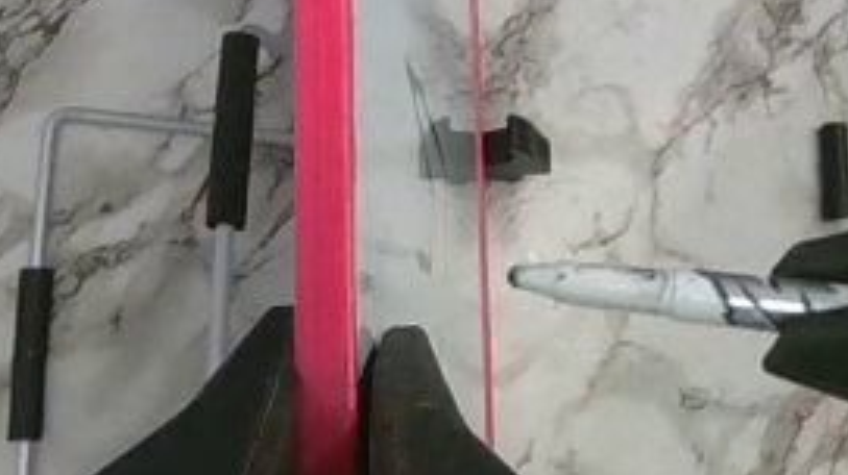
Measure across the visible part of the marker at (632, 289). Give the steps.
Physical size ≈ 6.0 cm
Opposite edges: (508, 276), (837, 312)
Size in the image = sqrt((837 - 508)^2 + (312 - 276)^2) = 331 px
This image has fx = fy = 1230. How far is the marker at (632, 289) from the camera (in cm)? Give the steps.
Distance from the camera = focal length * physical size / size in the image = 1230 * 6.0 / 331 = 22.3 cm
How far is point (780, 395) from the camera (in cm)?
47.8
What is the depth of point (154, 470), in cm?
9.6
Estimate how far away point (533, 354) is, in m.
0.44
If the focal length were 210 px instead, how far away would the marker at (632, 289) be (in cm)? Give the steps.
Distance from the camera = focal length * physical size / size in the image = 210 * 6.0 / 331 = 3.8 cm
